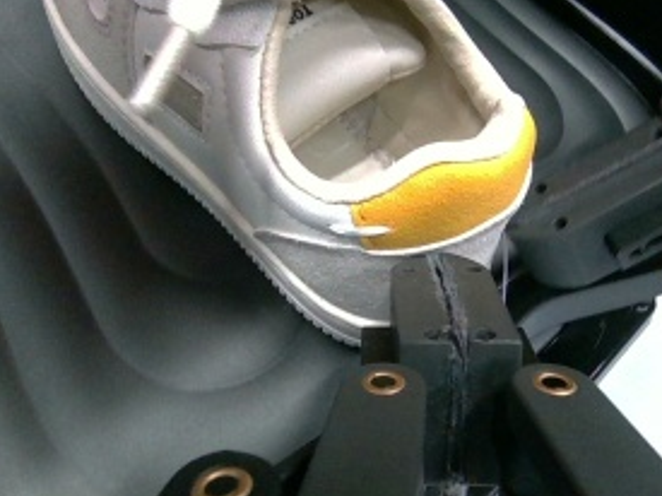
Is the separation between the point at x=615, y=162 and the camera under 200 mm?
yep

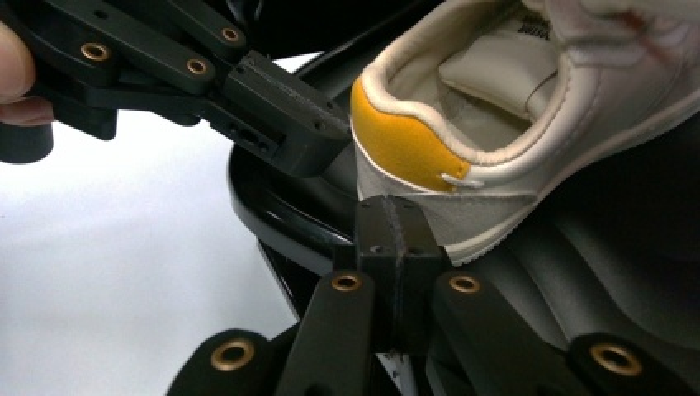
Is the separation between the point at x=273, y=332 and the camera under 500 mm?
yep

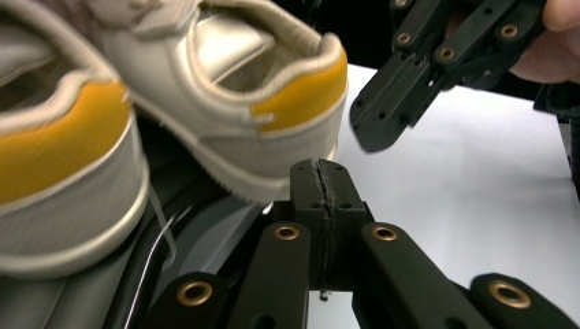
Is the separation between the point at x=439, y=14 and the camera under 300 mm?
yep

